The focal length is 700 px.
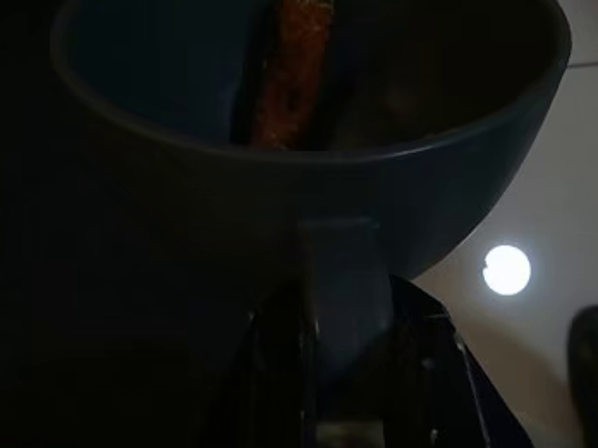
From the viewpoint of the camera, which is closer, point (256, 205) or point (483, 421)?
point (483, 421)

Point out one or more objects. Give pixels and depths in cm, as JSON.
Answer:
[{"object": "blue-grey bowl", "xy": [315, 78], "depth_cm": 18.6}]

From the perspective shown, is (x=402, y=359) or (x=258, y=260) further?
(x=258, y=260)

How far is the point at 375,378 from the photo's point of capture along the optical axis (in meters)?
0.091

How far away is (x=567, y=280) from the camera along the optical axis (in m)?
0.655

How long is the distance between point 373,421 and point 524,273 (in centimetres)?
59.4

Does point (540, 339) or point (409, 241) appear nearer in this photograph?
point (409, 241)

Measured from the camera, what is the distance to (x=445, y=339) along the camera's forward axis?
0.086 metres

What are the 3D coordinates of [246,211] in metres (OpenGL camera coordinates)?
(-0.008, 0.002, -0.110)

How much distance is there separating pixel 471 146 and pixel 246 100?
0.349ft

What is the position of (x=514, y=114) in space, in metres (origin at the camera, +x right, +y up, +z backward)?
(0.034, 0.017, -0.110)

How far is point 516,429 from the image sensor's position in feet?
0.246

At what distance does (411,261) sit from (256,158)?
38 mm

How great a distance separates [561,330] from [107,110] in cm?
61.8

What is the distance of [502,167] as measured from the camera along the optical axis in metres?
0.119

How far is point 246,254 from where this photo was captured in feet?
0.390

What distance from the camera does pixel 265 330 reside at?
8.9 centimetres

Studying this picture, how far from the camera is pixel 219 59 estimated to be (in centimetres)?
19.3
